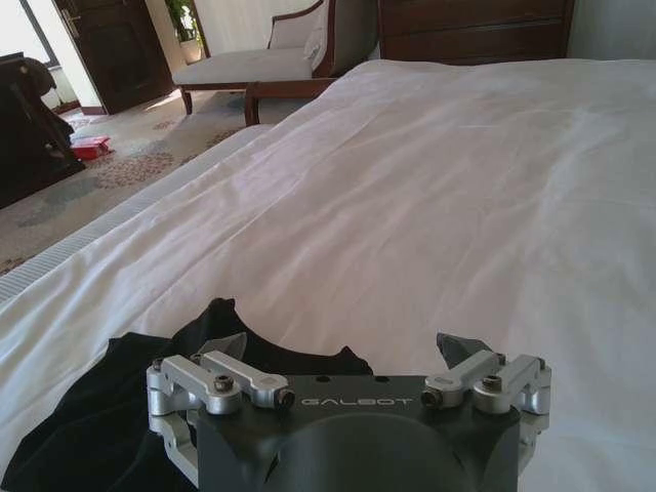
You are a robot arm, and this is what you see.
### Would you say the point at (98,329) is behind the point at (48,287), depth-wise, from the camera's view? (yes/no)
No.

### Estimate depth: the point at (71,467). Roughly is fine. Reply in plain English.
I'd say 12 inches.

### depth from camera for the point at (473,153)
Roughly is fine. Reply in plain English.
27 inches from the camera.

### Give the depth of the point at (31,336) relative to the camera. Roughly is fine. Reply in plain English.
I'd estimate 19 inches.

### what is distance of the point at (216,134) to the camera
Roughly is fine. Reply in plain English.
It's roughly 119 inches from the lens.

